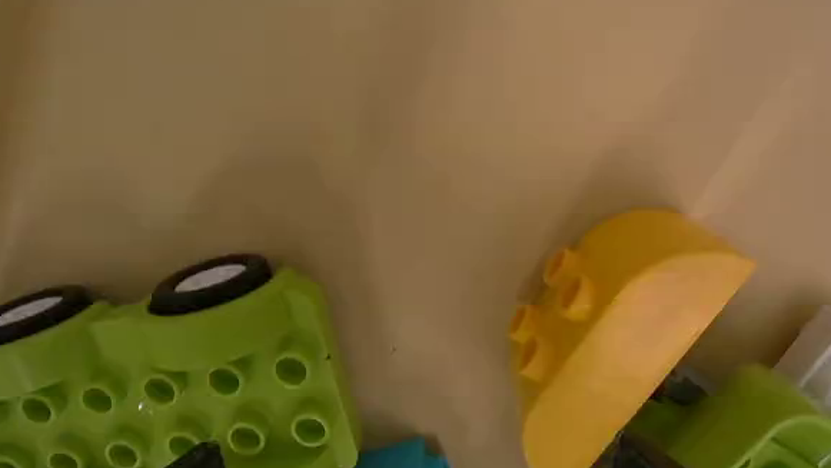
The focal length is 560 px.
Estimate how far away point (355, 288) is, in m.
0.147
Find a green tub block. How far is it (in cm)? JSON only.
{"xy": [82, 408], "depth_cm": 13.0}
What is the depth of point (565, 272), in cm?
13.0
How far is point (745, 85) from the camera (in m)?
0.125
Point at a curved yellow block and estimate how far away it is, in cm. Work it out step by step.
Position in the image: (632, 295)
Edges: (524, 418), (687, 221)
Size in the image = sqrt((687 - 524)^2 + (418 - 221)^2) = 256 px
Real size ≈ 5.5 cm
Depth = focal length * real size / size in the image = 560 * 5.5 / 256 = 12.0 cm
